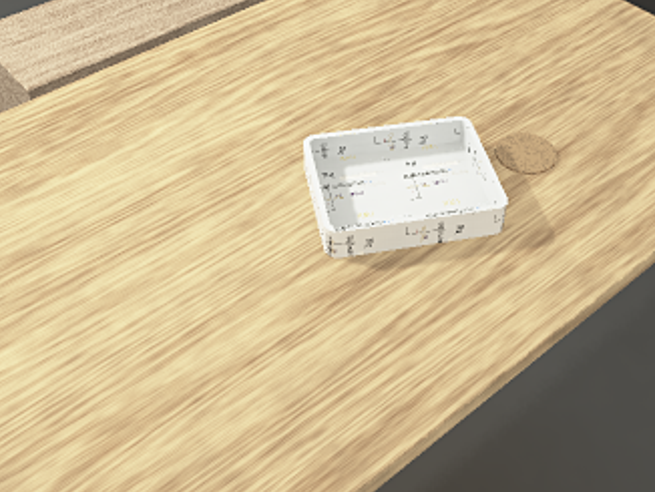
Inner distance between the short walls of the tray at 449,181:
22cm
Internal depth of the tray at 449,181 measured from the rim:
4cm
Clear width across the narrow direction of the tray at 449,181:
18cm
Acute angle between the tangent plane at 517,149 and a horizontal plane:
0 deg
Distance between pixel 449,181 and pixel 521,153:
13cm
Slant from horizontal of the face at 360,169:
0 deg
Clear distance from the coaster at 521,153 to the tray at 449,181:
3cm
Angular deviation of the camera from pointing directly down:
43 deg
